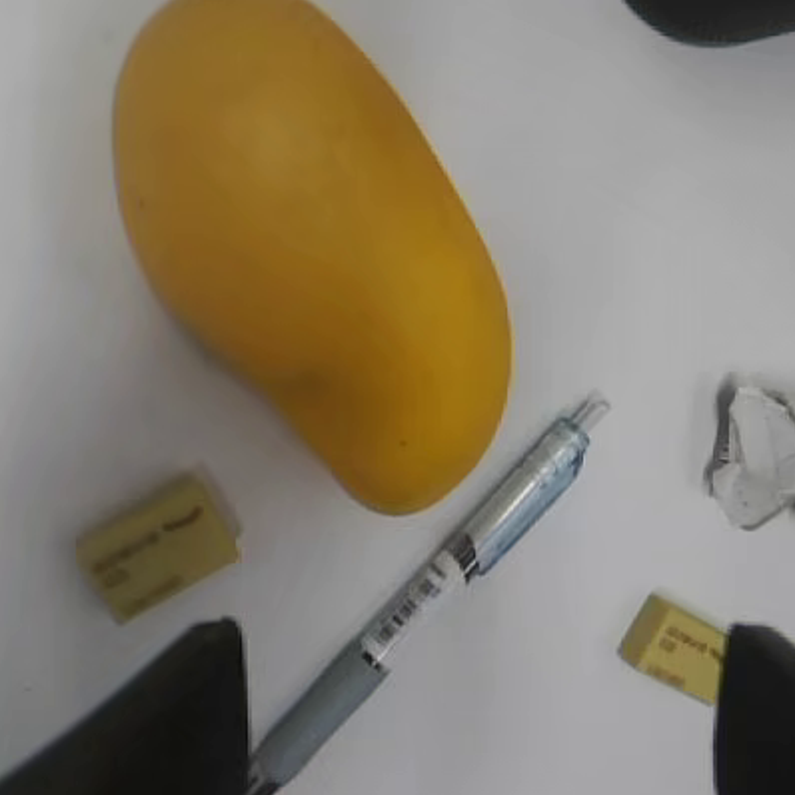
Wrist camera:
<question>If this photo were rotated 90 degrees counterclockwise, would the yellow eraser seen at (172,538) be above or below the smooth yellow-orange mango?
A. below
B. above</question>
<answer>A.</answer>
<question>If the photo were mistakenly rotated 180 degrees and then flipped top-to-bottom, which side of centre would the yellow eraser be on, right or left?
A. right
B. left</question>
<answer>A.</answer>
